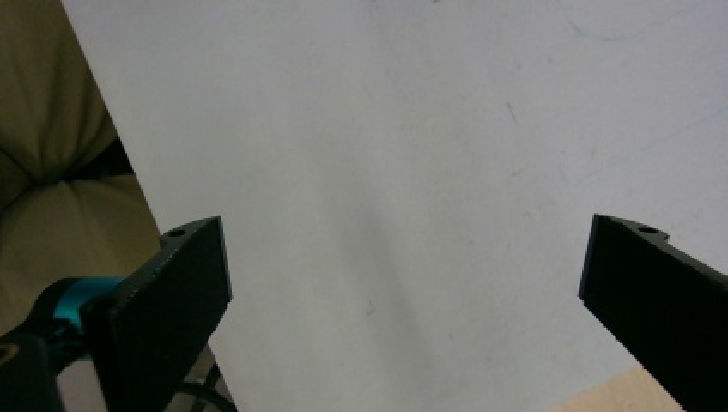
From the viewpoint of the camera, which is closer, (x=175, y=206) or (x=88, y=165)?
(x=175, y=206)

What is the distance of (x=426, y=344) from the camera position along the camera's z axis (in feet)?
0.769

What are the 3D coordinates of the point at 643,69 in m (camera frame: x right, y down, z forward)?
(0.188, -0.091, 0.249)

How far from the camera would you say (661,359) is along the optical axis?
0.072m

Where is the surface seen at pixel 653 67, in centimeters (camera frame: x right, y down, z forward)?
(19.5, -9.3, 24.9)

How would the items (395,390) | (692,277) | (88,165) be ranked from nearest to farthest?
(692,277), (395,390), (88,165)

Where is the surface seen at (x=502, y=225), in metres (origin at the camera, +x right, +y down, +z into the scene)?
(0.089, 0.013, 0.240)

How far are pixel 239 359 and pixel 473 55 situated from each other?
0.247 metres

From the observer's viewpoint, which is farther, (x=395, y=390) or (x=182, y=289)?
(x=395, y=390)

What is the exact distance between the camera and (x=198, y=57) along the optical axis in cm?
24.2

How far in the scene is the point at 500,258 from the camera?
239 mm

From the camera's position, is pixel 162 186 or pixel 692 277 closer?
pixel 692 277

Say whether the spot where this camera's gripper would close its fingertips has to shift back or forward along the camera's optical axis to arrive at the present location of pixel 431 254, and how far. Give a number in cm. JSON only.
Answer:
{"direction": "forward", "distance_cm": 12.6}

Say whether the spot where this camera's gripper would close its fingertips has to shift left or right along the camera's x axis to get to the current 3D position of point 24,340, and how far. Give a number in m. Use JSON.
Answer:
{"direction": "left", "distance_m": 0.061}

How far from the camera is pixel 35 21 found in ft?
1.190

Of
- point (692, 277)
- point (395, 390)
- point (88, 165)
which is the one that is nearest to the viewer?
point (692, 277)

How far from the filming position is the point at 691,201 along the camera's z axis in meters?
0.244

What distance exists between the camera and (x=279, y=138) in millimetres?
240

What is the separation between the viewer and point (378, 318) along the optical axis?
0.770ft

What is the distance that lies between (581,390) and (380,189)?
0.180 m

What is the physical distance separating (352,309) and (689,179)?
237 millimetres

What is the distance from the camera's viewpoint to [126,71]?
24.1 cm

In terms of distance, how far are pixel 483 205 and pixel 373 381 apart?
13.2 centimetres

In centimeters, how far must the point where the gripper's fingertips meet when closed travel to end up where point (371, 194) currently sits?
12.8

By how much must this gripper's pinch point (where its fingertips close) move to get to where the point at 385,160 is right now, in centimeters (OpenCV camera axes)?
(0.5, -3.5, 12.9)

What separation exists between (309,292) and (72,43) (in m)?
0.364

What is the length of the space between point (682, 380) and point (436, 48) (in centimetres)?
22.4
